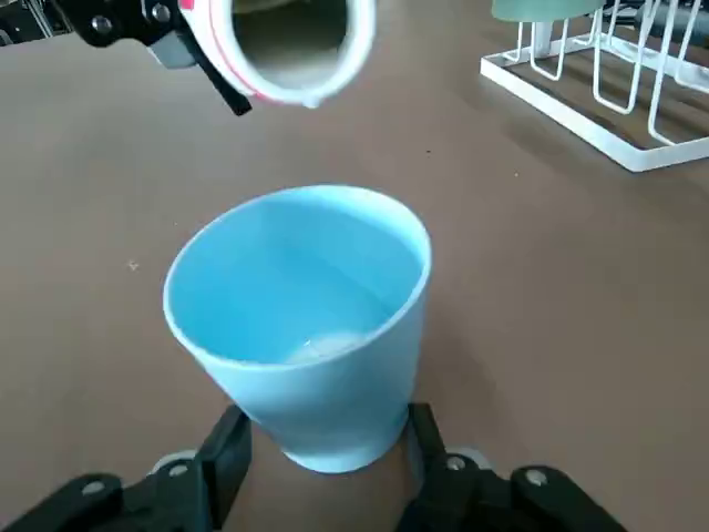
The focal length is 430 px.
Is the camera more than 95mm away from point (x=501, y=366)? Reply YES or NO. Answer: YES
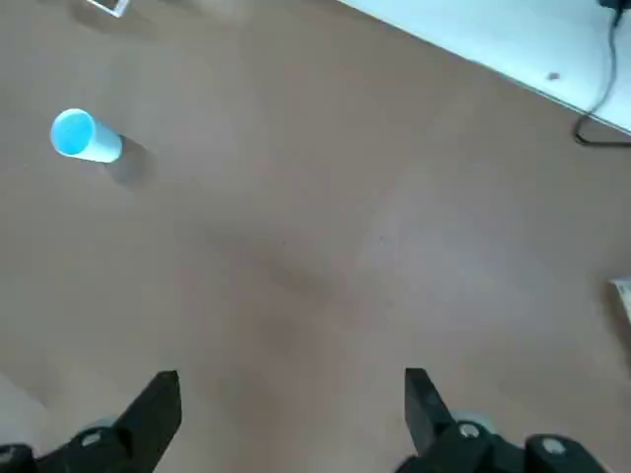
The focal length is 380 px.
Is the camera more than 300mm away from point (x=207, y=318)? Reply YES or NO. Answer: YES
